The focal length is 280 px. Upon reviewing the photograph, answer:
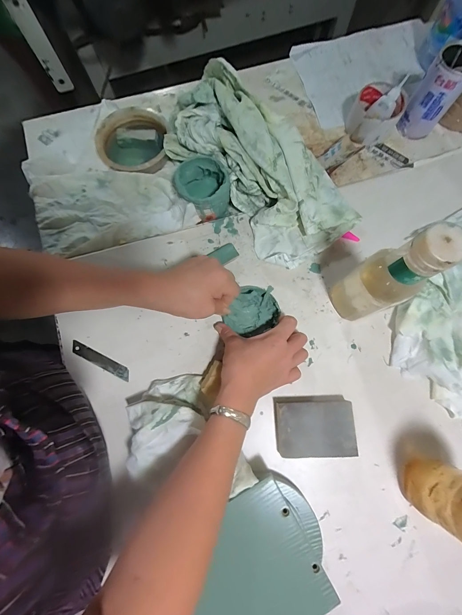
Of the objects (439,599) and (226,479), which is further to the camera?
(439,599)

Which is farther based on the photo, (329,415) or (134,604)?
(329,415)

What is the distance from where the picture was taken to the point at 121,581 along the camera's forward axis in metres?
0.216

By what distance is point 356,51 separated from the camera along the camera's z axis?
549 millimetres

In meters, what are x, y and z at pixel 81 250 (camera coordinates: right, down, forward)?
(-0.239, -0.092, 0.446)

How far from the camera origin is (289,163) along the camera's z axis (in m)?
0.409

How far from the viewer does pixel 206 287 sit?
0.331m

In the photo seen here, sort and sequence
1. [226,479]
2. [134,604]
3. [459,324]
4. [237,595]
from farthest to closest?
[459,324] > [237,595] > [226,479] > [134,604]

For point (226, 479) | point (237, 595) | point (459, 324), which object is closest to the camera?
point (226, 479)

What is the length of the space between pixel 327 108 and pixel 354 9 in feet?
4.171

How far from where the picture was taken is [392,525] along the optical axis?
365mm

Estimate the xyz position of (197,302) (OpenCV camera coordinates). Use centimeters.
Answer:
(-4.0, -0.6, 33.5)

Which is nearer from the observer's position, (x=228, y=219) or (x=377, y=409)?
(x=377, y=409)

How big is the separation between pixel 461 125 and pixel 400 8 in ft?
2.811

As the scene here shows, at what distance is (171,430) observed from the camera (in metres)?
0.338

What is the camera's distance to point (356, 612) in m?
0.341

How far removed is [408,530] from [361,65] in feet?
2.583

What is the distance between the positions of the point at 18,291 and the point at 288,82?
0.582m

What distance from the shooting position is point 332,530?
1.189 feet

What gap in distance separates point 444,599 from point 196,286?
0.496 metres

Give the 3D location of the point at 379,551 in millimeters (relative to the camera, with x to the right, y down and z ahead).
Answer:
(189, 311, 357)

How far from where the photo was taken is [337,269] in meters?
0.440

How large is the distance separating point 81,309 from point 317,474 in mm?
371
